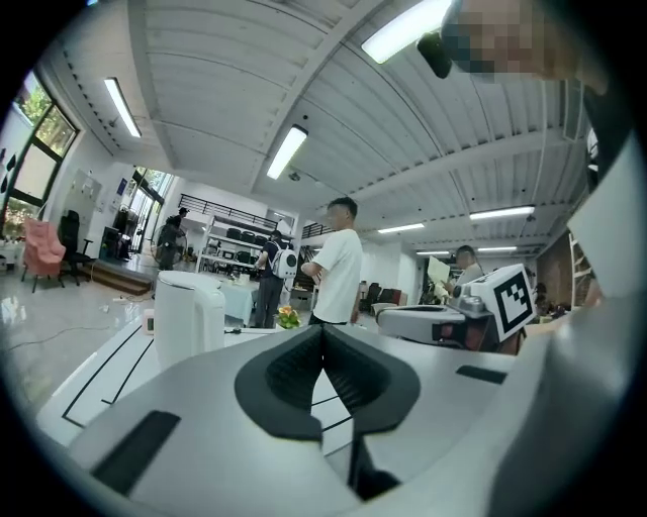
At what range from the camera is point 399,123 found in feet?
4.273

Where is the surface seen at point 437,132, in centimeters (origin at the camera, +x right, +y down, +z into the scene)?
(134.5, -142.2, 123.6)

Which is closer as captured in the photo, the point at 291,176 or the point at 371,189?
the point at 291,176

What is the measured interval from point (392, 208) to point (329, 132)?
2277mm

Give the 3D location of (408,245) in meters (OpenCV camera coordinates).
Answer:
(3.046, -0.289, 4.916)

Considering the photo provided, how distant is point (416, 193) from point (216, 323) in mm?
3264

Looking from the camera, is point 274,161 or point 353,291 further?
point 274,161

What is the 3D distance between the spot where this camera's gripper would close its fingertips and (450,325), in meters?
0.138

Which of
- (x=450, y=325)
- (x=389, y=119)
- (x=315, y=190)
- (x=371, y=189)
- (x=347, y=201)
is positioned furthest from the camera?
(x=315, y=190)

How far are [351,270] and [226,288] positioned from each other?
6.692 ft

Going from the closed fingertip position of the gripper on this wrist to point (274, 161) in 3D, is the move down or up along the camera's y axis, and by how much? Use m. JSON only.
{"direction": "up", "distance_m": 1.348}

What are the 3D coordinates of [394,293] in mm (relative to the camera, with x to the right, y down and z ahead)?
(2383, 1292, 4633)

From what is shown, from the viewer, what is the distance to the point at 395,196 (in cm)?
277.3

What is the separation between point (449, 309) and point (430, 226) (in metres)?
4.451

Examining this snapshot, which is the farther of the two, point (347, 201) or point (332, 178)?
point (332, 178)

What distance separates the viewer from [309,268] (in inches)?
36.92

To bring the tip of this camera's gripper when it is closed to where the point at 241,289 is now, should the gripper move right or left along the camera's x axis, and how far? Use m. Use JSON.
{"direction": "left", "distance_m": 1.229}

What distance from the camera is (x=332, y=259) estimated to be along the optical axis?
2.912ft

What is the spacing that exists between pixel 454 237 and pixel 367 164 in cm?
388.1

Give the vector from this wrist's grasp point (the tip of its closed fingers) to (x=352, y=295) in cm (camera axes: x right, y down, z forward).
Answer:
(18.9, 21.6, 85.0)

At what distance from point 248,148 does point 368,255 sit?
4.779 m

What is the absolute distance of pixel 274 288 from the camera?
7.063 feet

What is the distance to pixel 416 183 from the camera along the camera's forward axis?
2.236 metres

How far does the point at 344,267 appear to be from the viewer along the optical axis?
3.027ft

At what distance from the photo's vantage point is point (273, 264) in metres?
2.096

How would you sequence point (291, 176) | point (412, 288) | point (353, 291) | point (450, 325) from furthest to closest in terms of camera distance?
1. point (412, 288)
2. point (291, 176)
3. point (353, 291)
4. point (450, 325)

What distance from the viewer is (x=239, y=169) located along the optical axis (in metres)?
2.629
